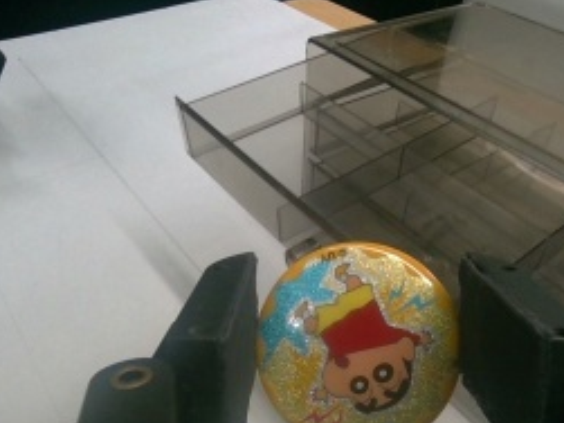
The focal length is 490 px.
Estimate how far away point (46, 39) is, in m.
0.472
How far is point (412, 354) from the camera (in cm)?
8.6
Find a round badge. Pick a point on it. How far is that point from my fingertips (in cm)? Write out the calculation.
Where the fingertips would meet: at (354, 293), depth ~ 11.2 cm
Round badge: at (358, 338), depth ~ 8.5 cm
Forward = object depth - fingertip depth = 8.5 - 11.2 = -2.7 cm
Right of the fingertips ~ -0.1 cm
Down from the fingertips ~ 0.6 cm
Total distance = sqrt(forward**2 + right**2 + down**2) = sqrt((-2.7)**2 + (-0.1)**2 + 0.6**2) = 2.8 cm
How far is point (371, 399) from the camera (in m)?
0.085
